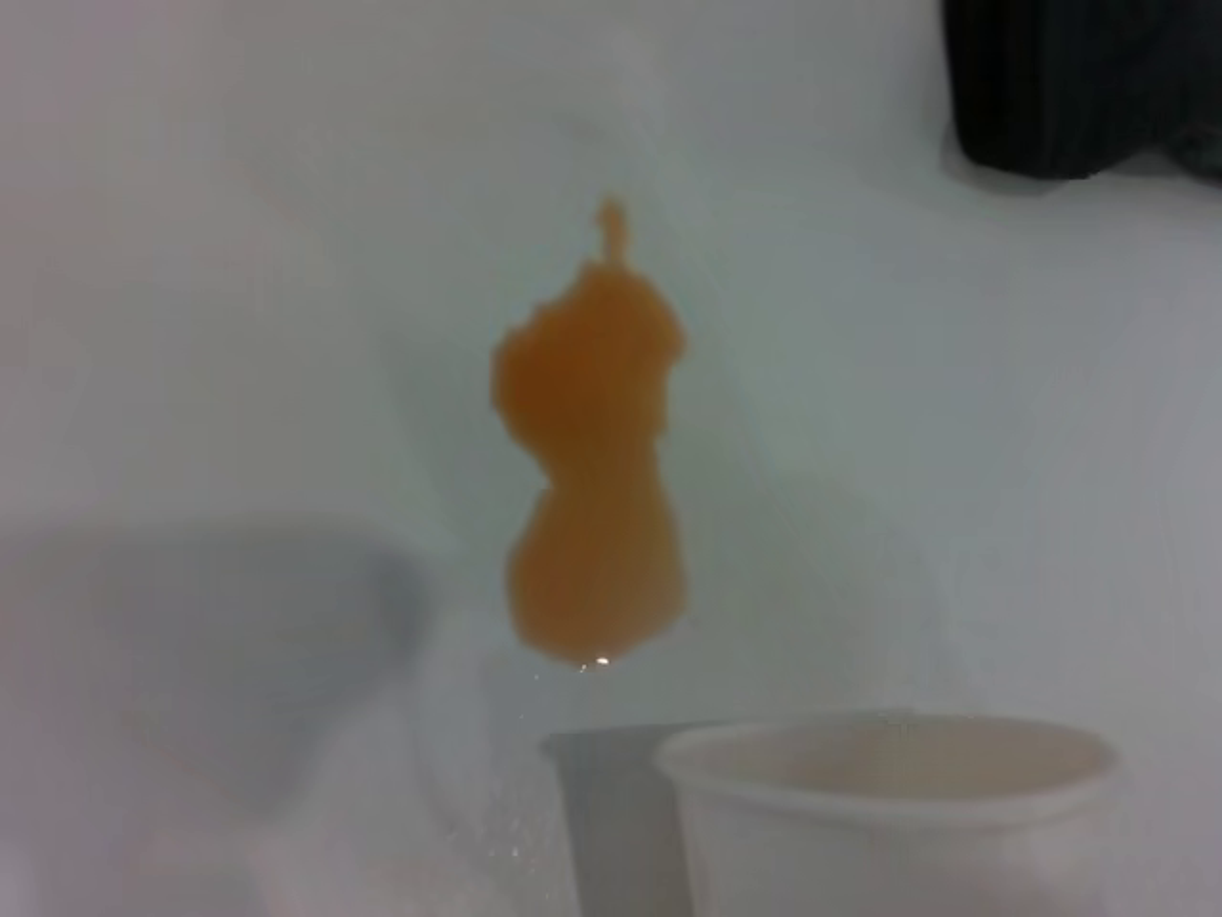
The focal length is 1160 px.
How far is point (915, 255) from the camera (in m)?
0.25
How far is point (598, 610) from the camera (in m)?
0.21
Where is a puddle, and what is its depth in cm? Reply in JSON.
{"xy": [594, 461], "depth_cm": 22.2}
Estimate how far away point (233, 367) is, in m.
0.21
